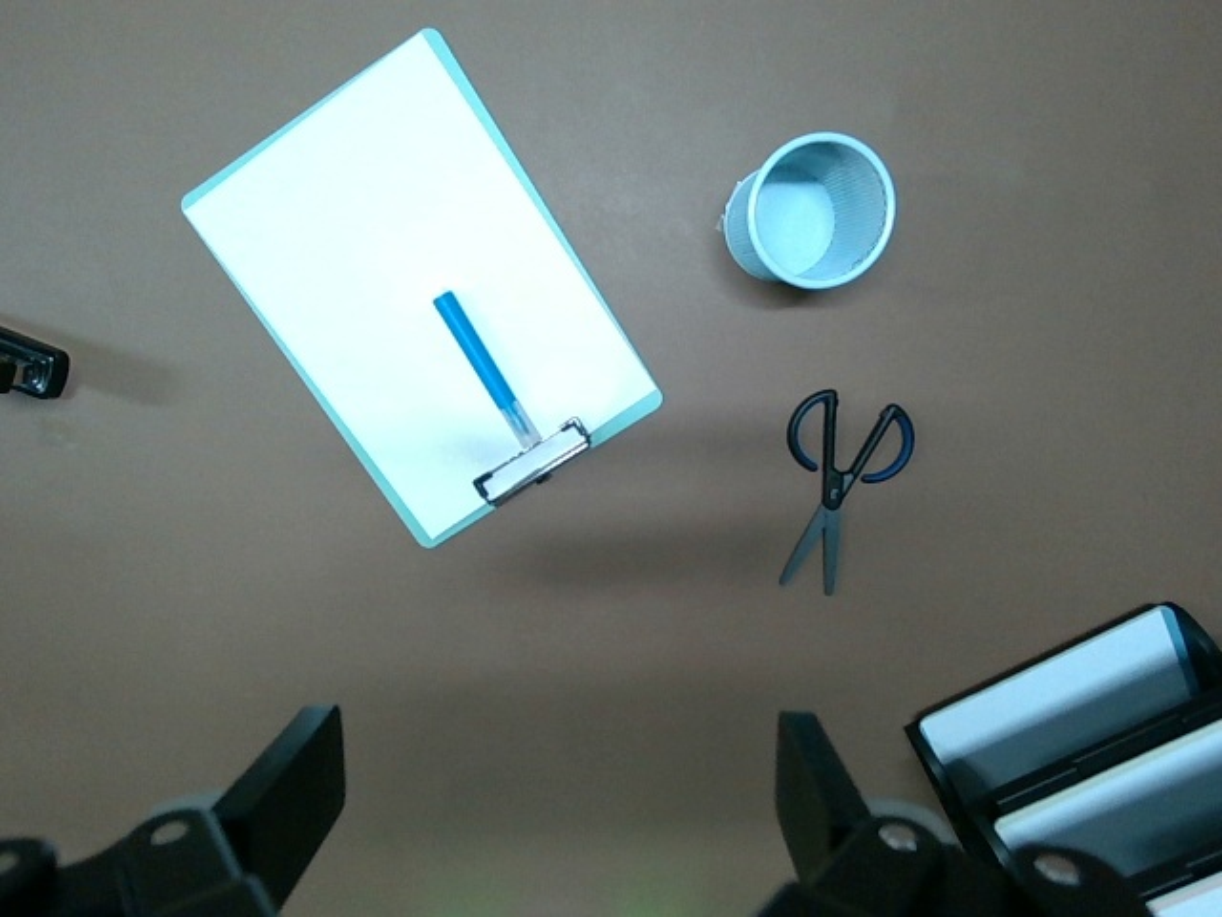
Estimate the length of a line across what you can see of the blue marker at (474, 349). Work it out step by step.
Real size ≈ 12.7 cm
Endpoints: (442, 296), (533, 446)
Size in pixels = √((533 − 442)² + (446 − 296)²) = 175 px
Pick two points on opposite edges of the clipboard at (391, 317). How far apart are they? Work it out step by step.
Real size ≈ 21.9 cm
Endpoints: (302, 377), (548, 213)
Size in pixels = √((548 − 302)² + (377 − 213)²) = 296 px
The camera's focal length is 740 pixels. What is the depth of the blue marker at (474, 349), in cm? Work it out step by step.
Distance from the camera = focal length × real size ÷ size in pixels = 740 × 12.7 ÷ 175 = 53.7 cm
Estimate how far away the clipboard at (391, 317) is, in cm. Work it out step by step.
Distance from the camera = focal length × real size ÷ size in pixels = 740 × 21.9 ÷ 296 = 54.7 cm
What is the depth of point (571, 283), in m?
0.539
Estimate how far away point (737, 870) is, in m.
0.644
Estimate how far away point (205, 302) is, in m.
0.538
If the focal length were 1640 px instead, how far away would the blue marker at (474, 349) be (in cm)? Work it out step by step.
Distance from the camera = focal length × real size ÷ size in pixels = 1640 × 12.7 ÷ 175 = 119.0 cm
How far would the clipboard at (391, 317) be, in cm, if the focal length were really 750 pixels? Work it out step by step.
Distance from the camera = focal length × real size ÷ size in pixels = 750 × 21.9 ÷ 296 = 55.5 cm
